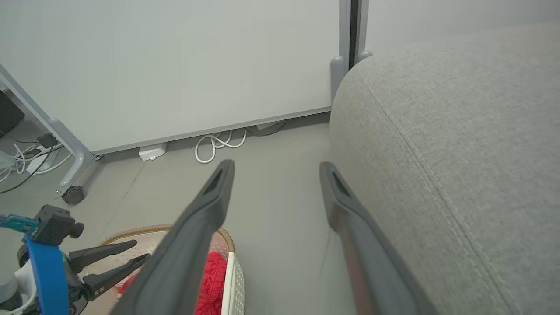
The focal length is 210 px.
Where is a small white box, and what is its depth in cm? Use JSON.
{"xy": [152, 152], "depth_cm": 81.0}
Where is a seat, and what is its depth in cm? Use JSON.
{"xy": [459, 131], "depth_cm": 17.3}
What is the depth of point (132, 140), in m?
0.770
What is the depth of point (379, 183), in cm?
21.2
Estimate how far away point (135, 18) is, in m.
0.512
